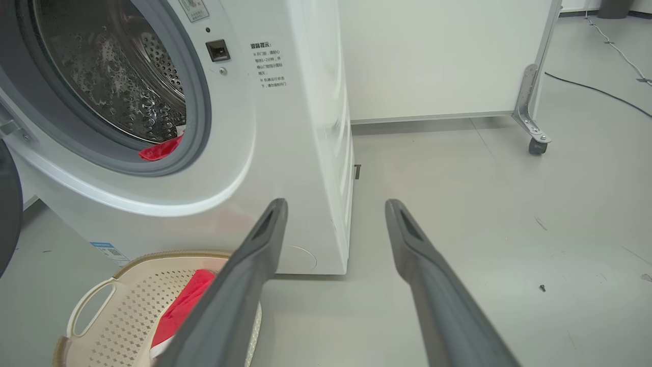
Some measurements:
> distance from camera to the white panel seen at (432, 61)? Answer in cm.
Roughly 70.1 centimetres from the viewpoint.
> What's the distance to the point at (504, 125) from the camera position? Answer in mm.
Somewhere near 821 millimetres.
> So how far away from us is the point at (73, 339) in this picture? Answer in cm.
33.8 centimetres from the camera.
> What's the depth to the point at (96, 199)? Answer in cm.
It's about 39.6 centimetres away.
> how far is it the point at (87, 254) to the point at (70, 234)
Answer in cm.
Best guess: 14.8 centimetres.
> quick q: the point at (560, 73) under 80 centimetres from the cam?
No
